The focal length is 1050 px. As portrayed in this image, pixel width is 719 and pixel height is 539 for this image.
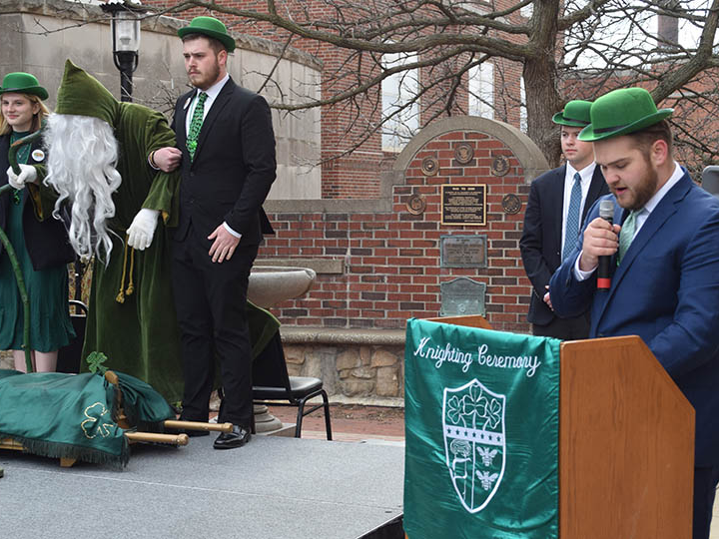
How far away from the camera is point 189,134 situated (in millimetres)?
5270

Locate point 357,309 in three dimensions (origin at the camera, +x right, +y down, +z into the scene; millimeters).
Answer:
(-25, 403, 10430)

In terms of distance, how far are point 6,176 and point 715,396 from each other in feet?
13.6

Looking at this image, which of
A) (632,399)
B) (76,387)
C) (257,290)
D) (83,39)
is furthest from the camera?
(83,39)

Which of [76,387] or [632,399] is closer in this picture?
[632,399]

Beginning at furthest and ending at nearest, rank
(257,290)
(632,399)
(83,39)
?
(83,39) → (257,290) → (632,399)

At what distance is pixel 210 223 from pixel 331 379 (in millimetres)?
5202

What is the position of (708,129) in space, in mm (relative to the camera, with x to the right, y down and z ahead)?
(4374, -1758, 13105)

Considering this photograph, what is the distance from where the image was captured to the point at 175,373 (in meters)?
5.56

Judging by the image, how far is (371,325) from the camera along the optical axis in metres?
10.4

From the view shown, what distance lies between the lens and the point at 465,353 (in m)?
2.69

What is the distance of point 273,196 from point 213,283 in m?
11.6

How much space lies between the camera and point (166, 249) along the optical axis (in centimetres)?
548

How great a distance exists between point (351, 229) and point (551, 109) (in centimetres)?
267

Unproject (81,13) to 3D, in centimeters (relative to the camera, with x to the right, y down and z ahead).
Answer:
(-351, -324, 1322)

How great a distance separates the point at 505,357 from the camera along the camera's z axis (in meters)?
2.59

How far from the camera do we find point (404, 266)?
33.7 ft

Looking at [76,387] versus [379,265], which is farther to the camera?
[379,265]

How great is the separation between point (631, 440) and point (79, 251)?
3.59m

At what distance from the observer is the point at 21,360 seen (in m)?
5.92

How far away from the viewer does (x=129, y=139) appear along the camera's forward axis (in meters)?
5.51

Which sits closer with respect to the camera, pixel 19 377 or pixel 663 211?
pixel 663 211

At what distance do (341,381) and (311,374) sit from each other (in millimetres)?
305
